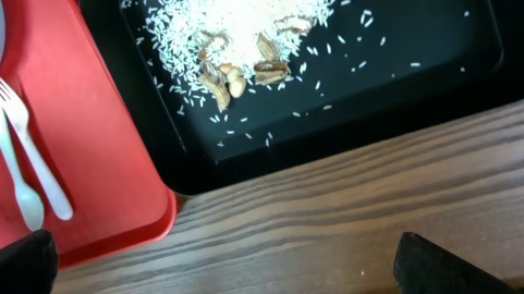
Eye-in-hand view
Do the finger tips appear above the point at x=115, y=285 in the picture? Yes.
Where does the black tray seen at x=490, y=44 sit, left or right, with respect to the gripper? Right, as far as I can tell.
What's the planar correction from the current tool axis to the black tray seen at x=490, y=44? Go 175 mm to the right and 20 mm up.
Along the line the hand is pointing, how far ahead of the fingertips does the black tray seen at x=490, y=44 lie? Close to 161 mm.
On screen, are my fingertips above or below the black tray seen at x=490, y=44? In the frame, the fingertips are below the black tray seen at x=490, y=44.
